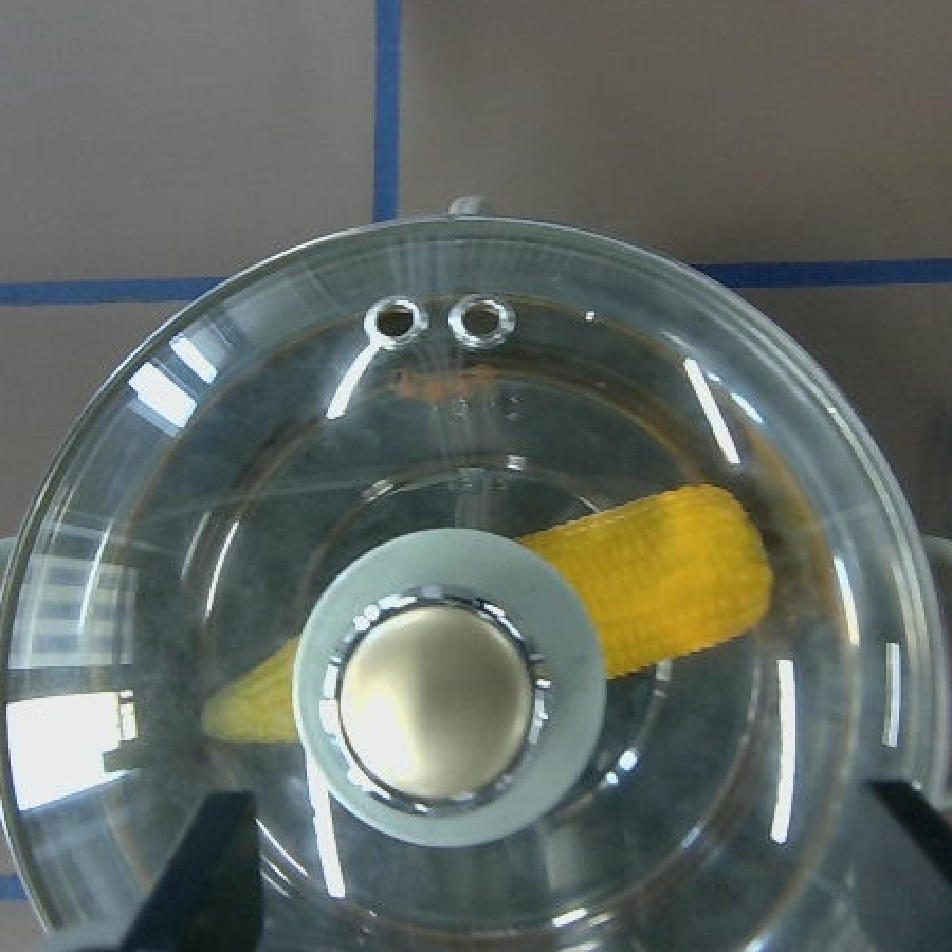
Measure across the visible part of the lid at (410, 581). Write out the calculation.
Actual size ≈ 23.6 cm
Endpoints: (9, 581), (929, 581)
Size in the image = 929 − 9 = 920 px
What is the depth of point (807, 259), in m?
0.391
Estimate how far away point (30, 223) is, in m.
0.411
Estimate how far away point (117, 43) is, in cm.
41.9
